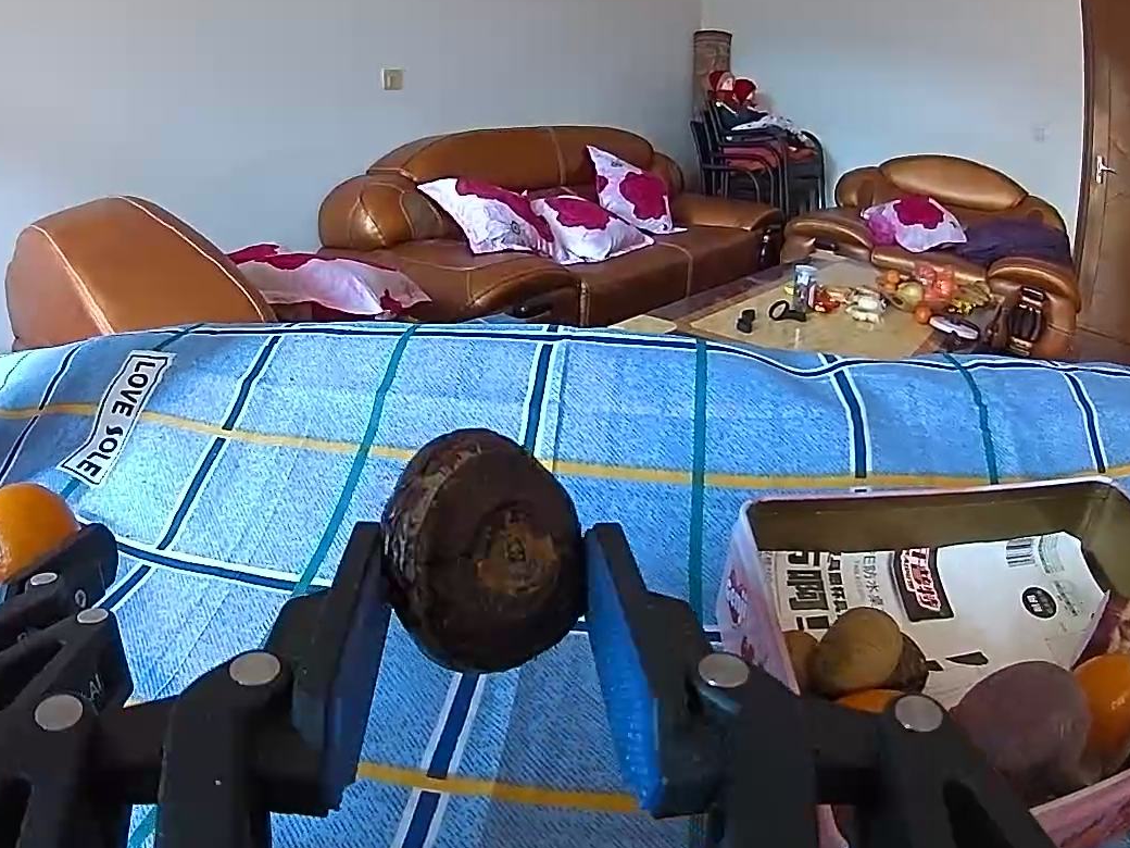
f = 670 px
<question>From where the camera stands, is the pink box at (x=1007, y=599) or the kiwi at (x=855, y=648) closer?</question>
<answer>the kiwi</answer>
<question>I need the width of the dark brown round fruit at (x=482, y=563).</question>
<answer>~1.3 inches</answer>
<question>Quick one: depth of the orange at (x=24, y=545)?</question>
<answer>~5.7 inches</answer>
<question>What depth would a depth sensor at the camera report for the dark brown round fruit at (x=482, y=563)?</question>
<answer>~4.2 inches</answer>
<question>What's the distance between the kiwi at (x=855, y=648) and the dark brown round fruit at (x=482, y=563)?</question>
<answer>~5.1 inches</answer>
